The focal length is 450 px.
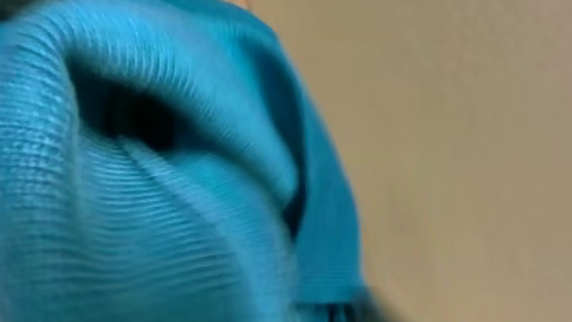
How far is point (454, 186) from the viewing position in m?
0.370

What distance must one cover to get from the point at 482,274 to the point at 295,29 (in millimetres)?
270

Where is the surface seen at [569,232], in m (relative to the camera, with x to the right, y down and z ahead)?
(0.194, 0.049, 0.318)

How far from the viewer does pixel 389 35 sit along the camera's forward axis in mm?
357

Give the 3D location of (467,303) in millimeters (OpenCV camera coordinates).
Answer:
(159, 125, 406)

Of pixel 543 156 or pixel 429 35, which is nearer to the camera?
pixel 543 156

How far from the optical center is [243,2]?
1.495 ft

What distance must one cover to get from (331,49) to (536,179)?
0.636ft

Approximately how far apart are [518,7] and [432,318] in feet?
0.964

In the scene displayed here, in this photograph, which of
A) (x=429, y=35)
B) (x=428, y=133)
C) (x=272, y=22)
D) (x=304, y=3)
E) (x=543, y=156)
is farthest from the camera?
(x=272, y=22)

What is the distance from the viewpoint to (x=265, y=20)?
446mm

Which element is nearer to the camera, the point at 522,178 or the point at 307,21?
the point at 522,178

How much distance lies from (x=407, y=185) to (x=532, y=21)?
16.7 centimetres

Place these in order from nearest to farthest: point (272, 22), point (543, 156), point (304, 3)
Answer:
1. point (543, 156)
2. point (304, 3)
3. point (272, 22)

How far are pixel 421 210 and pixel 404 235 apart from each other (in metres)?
0.038

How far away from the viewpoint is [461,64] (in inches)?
12.83

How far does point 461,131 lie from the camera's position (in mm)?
346

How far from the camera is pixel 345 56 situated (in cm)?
39.6

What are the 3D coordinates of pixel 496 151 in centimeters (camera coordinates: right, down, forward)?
(15.2, -0.7, 33.3)

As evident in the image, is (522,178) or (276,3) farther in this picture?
(276,3)

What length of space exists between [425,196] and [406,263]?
0.082 meters

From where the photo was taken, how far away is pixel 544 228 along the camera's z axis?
329mm

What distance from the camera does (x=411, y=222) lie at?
417 millimetres
